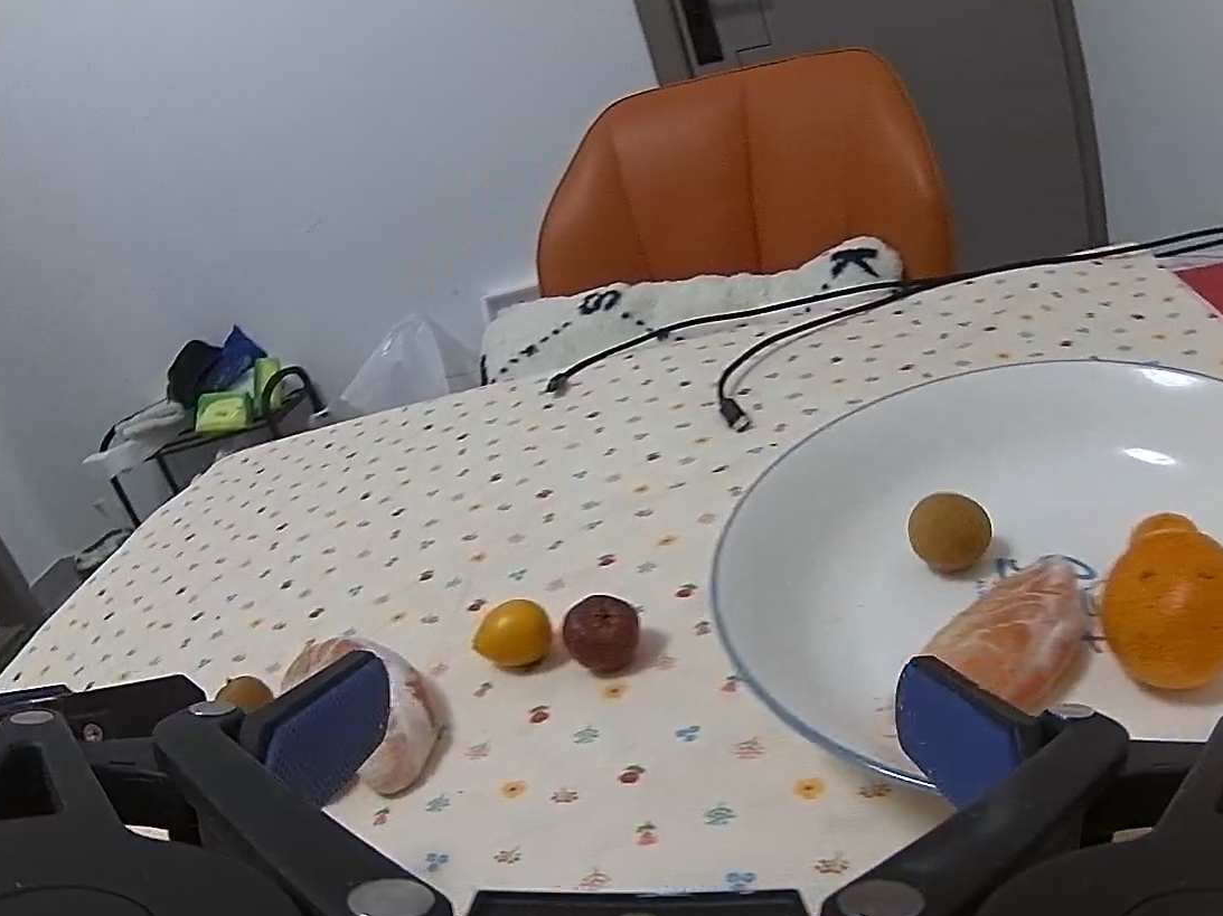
**Sharing only one half of the picture, right or left, which half would mostly show the white bowl at 1071,452?**
right

**Which would a tape measure from the camera show a bigger reading for, the yellow fruit at 511,633 or the orange at 1176,598?**
the yellow fruit

**Turn this picture through a half turn: is the white bowl at 1071,452 then on the left or right of it?**
left

